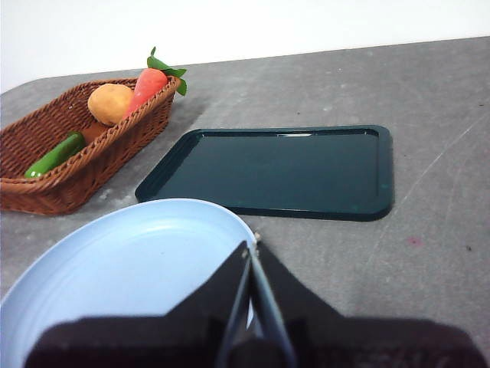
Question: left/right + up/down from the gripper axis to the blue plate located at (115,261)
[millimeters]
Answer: Left: 121 millimeters / down: 104 millimeters.

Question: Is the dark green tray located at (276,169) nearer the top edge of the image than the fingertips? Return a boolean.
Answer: True.

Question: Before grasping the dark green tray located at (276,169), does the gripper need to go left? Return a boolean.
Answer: False

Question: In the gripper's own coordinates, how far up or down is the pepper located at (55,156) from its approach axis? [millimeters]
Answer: Down: 49 millimeters.

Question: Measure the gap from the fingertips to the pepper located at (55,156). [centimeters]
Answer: 38.5 centimeters.

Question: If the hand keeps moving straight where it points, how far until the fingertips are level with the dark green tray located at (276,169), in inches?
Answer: 10.2 inches.

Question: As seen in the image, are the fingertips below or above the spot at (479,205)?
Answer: Below.

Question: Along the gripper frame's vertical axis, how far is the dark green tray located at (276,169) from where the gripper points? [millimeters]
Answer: Down: 53 millimeters.

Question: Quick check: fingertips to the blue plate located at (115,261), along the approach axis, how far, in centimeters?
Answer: 15.8 centimeters.

